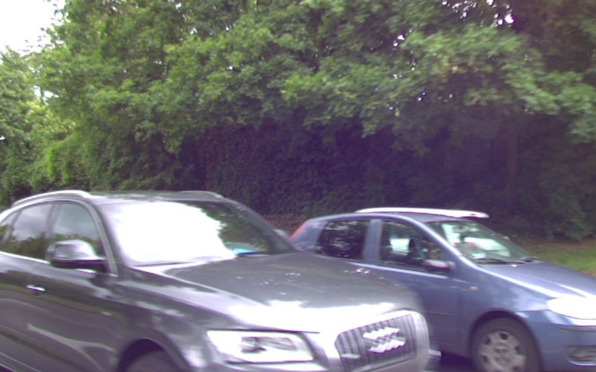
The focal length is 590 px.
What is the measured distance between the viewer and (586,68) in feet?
46.9

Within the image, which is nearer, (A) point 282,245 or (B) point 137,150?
(A) point 282,245

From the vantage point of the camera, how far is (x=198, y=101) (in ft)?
53.0

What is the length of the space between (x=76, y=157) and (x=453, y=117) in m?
23.3

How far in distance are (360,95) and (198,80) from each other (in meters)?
5.01

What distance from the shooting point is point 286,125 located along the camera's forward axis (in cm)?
2171

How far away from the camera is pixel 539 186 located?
1737 cm

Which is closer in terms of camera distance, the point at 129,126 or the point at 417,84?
the point at 417,84

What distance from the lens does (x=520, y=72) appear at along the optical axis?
10688 mm

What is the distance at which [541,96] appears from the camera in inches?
404

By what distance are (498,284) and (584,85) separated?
8.17 m

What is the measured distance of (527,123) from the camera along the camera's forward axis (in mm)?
17847

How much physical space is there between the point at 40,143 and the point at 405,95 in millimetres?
31446

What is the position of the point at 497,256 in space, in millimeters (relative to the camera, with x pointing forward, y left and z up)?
(5728, -1975, -675)

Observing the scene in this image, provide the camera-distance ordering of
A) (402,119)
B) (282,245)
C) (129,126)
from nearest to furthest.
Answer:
1. (282,245)
2. (402,119)
3. (129,126)

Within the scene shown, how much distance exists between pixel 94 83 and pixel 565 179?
1672cm

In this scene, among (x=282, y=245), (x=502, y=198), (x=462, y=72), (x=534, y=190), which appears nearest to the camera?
(x=282, y=245)

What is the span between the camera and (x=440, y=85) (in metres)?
12.6

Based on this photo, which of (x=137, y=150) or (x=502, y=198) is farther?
(x=137, y=150)

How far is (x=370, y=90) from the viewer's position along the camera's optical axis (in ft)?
43.1

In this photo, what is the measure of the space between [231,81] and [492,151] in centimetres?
1024

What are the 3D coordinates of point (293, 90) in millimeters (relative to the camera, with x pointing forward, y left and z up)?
(16293, 98, 2547)

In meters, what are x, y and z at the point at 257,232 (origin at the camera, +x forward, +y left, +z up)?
(4.85, 0.32, -0.36)
